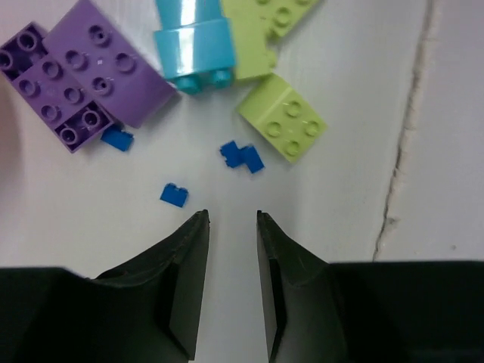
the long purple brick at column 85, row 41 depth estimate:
13.8 centimeters
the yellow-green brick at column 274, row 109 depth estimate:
17.2 centimeters
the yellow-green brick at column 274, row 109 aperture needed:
3.1 centimeters
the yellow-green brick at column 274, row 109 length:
4.8 centimeters
